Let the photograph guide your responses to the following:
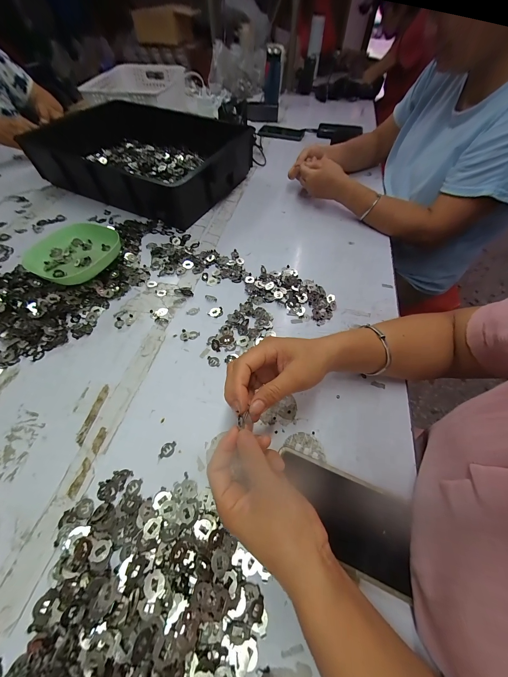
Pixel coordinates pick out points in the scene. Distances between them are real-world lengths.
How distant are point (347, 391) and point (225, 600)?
0.260 metres

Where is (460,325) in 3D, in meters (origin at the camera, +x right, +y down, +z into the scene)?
(0.284, -0.018, 0.336)

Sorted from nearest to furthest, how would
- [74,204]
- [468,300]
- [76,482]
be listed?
[76,482] < [74,204] < [468,300]

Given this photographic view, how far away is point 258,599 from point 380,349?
0.953ft

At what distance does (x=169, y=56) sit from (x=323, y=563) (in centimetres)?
188.7

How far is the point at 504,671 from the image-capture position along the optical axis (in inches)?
5.48

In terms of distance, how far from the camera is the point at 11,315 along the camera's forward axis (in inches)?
16.03

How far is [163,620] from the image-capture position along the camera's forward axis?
20.6 cm

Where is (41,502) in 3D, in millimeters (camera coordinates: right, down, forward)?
(-239, 185, 274)

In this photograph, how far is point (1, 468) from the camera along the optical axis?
0.963ft

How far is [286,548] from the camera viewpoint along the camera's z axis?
0.630ft

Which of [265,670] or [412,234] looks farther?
[412,234]

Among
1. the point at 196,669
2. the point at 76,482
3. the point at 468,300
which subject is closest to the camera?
the point at 196,669

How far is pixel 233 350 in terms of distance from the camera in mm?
384

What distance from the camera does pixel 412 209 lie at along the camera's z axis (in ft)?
1.733

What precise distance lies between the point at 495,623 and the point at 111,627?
282 millimetres

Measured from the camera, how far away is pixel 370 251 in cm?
53.2

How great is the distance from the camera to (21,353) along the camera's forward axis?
0.380 meters

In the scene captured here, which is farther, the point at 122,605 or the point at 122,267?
the point at 122,267

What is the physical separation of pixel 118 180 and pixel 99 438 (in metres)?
0.525

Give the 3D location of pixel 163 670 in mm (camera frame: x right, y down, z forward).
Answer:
(-71, 262, 192)

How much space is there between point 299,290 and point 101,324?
0.350 m

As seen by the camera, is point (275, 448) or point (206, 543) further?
point (275, 448)
